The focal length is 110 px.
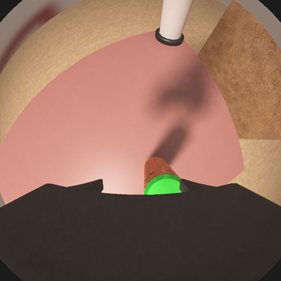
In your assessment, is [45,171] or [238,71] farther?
[238,71]

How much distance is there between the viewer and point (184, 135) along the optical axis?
253 mm

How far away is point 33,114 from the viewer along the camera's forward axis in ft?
0.87

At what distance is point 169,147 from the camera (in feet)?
0.84

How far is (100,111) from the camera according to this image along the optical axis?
0.26 metres

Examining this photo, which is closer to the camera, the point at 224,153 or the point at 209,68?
the point at 224,153

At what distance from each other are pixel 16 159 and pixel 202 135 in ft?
2.26

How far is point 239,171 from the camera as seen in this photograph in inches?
9.82

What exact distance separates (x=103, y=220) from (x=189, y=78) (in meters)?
0.32

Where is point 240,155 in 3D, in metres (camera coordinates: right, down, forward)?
(0.299, 0.046, 0.249)

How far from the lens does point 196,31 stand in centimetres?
107.4

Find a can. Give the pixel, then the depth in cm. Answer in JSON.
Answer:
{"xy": [160, 177], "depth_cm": 12.5}

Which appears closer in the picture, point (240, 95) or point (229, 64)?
point (229, 64)

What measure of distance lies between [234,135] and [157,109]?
0.782ft

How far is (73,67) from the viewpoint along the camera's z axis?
25.8cm

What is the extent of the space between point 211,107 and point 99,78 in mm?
301

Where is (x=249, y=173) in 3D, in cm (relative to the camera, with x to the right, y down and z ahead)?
(162.7, 49.2, 110.3)

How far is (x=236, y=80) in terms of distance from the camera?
1.112ft
